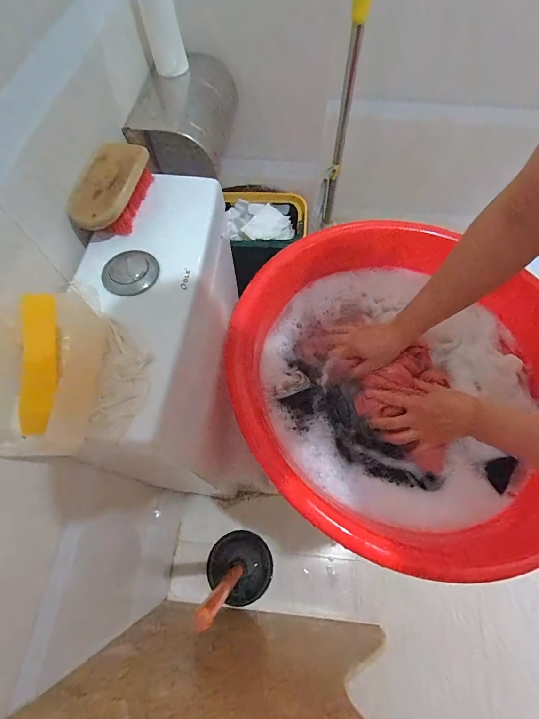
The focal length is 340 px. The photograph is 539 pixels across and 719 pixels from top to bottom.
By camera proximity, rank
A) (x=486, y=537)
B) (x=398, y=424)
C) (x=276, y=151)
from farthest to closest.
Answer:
(x=276, y=151)
(x=398, y=424)
(x=486, y=537)

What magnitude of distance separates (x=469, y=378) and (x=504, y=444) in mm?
145

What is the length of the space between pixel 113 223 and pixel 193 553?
816mm

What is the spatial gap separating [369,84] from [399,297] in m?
0.510

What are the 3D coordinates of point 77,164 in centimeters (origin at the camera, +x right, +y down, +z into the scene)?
(-20.3, -20.6, 35.4)

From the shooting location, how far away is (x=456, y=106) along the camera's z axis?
32.19 inches

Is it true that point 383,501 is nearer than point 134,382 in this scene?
No

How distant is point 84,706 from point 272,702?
0.216 metres

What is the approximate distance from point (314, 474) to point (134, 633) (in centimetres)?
45.6

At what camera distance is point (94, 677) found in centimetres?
41.7

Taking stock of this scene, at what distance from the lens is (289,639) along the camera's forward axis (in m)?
0.669

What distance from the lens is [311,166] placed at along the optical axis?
2.586 feet

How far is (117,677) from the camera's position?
427mm

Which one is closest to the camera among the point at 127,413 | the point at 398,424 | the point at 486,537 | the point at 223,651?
the point at 127,413

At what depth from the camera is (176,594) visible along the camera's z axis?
0.830 metres

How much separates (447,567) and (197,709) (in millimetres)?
326

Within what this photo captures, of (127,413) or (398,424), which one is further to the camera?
(398,424)

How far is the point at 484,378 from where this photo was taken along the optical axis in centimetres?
53.3

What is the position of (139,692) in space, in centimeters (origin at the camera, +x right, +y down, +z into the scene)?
(-15.5, 39.6, 39.9)

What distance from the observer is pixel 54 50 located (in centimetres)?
48.8

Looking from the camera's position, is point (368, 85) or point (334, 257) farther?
point (368, 85)

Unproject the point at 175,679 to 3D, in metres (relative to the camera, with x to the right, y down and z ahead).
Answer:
(-0.124, 0.419, 0.440)

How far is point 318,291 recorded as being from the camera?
60.8 centimetres
